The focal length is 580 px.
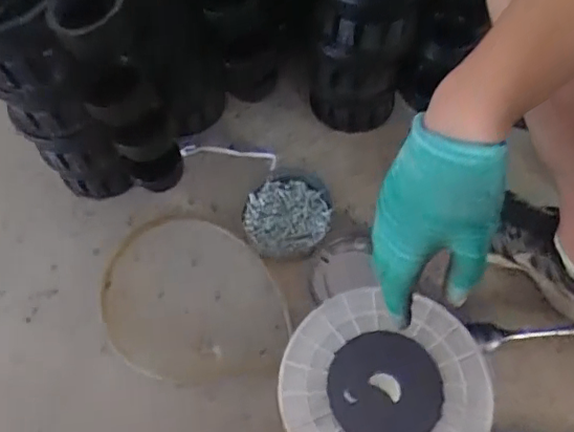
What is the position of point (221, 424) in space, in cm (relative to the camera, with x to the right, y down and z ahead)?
(-8.0, 25.4, 71.3)

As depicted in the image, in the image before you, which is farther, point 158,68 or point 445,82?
point 158,68

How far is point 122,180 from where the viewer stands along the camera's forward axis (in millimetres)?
890

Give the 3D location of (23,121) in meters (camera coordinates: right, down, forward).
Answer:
(-0.316, -0.114, 0.699)

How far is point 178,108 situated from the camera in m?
0.834

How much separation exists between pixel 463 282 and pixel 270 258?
1.382 ft

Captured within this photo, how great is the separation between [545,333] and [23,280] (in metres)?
0.720

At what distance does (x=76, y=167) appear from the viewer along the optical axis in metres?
0.780

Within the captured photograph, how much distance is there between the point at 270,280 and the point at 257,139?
259 millimetres

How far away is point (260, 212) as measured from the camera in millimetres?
850

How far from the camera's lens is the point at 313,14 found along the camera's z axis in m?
0.856

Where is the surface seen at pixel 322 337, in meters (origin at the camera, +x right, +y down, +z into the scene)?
(0.034, 0.117, 0.563)

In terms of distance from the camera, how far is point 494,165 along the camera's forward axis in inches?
15.38

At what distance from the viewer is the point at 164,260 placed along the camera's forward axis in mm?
831

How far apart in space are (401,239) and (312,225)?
413 mm

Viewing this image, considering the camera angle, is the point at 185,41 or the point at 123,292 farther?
the point at 123,292

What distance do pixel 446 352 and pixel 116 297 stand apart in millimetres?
466

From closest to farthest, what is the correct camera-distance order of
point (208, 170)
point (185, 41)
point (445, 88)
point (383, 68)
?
1. point (445, 88)
2. point (185, 41)
3. point (383, 68)
4. point (208, 170)

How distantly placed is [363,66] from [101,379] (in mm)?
530

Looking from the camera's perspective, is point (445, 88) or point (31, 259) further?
point (31, 259)

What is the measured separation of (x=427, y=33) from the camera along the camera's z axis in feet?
2.635

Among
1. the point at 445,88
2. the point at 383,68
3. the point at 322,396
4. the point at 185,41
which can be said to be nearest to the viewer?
the point at 445,88

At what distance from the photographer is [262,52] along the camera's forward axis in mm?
837
